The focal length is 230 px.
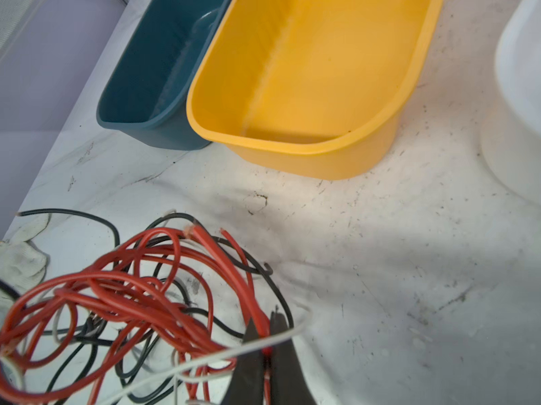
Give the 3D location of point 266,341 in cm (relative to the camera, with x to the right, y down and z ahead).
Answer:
(-0.1, 4.3, 7.7)

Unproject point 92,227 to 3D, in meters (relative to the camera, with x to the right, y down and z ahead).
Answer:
(-0.243, 0.032, 0.306)

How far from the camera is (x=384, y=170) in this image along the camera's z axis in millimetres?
164

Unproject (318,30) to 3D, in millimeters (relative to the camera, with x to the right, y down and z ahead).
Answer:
(49, -166, 231)

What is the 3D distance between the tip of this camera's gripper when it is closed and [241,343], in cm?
1.9

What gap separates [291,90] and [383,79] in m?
0.081

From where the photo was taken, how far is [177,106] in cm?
19.0

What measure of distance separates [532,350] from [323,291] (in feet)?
0.321

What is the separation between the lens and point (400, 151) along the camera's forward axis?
16.3 centimetres

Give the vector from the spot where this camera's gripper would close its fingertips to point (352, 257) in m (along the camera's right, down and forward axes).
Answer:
(0.059, -0.014, 0.060)

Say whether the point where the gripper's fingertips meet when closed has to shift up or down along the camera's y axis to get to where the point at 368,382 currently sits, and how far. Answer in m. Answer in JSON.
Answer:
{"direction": "down", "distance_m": 0.047}

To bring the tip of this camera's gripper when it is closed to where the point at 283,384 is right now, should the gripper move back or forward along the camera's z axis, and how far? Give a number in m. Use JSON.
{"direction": "back", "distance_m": 0.035}

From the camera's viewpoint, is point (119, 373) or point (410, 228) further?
point (119, 373)

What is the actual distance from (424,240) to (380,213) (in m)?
0.028

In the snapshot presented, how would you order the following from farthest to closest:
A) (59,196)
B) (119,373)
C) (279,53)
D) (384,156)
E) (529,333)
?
(59,196) > (279,53) > (119,373) > (384,156) > (529,333)

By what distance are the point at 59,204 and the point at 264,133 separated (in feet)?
1.269

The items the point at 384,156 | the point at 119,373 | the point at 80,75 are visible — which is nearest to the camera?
the point at 384,156

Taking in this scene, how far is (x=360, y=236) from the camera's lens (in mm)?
158

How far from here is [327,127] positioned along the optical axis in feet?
0.630

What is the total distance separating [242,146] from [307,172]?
0.050m

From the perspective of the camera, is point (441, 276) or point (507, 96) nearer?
point (507, 96)

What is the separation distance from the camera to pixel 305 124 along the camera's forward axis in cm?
20.3

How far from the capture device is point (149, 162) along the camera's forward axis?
295 millimetres

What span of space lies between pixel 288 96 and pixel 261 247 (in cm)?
13.9

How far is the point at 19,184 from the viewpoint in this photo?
18.57 inches

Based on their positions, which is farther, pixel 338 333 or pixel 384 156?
pixel 384 156

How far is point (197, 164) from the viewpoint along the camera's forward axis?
0.253 meters
